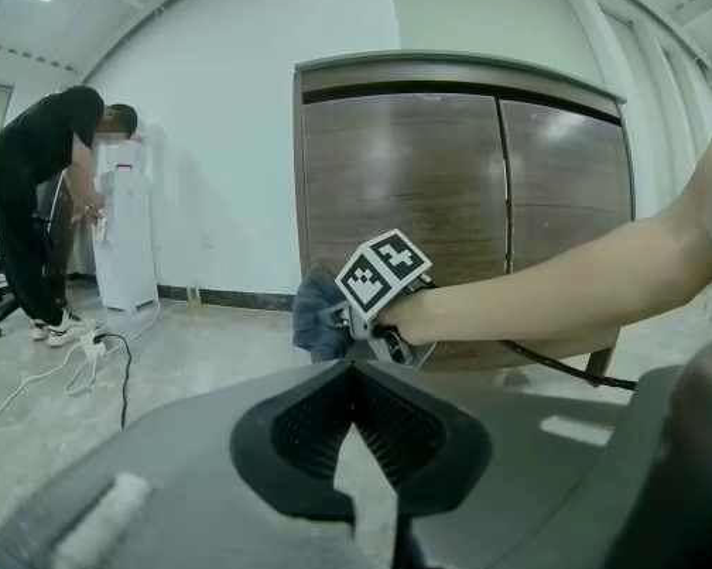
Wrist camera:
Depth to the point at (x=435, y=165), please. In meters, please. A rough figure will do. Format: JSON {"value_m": 0.31}
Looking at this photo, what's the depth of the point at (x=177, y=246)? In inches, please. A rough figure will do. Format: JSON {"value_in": 40}
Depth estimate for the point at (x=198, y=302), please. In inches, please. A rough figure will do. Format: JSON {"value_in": 42}
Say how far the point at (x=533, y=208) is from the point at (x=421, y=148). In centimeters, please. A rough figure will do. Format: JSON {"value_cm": 23}
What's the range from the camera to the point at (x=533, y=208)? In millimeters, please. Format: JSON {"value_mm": 307}
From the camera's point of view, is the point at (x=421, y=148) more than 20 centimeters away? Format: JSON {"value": true}
